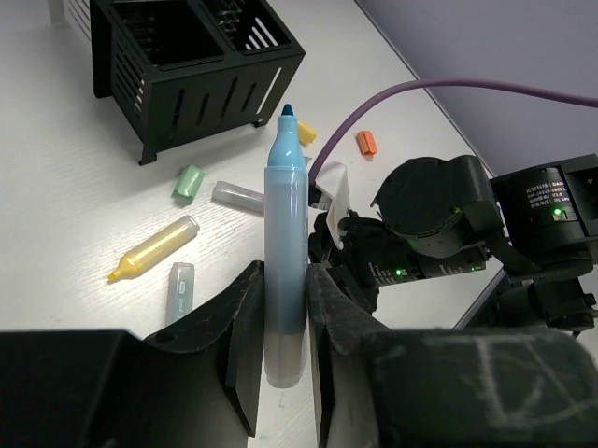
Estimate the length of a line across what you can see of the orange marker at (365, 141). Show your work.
True size ≈ 4.3 cm
Endpoints: (362, 130), (370, 155)
Size in the image = √((370 − 362)² + (155 − 130)²) = 26 px
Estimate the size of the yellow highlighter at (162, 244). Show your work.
True size ≈ 10.2 cm
Endpoints: (108, 279), (197, 223)
Size in the image = √((197 − 108)² + (279 − 223)²) = 105 px
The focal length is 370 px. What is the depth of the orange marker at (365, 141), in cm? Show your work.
Distance = focal length × true size ÷ size in the image = 370 × 4.3 ÷ 26 = 61.2 cm
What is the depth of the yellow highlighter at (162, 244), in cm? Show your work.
Distance = focal length × true size ÷ size in the image = 370 × 10.2 ÷ 105 = 35.9 cm
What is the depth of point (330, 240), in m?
0.324
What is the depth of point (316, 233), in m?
0.334
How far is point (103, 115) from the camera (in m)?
0.412
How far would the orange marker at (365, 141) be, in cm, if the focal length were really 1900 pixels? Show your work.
Distance = focal length × true size ÷ size in the image = 1900 × 4.3 ÷ 26 = 314.2 cm
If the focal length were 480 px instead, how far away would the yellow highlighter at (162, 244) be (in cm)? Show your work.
Distance = focal length × true size ÷ size in the image = 480 × 10.2 ÷ 105 = 46.6 cm
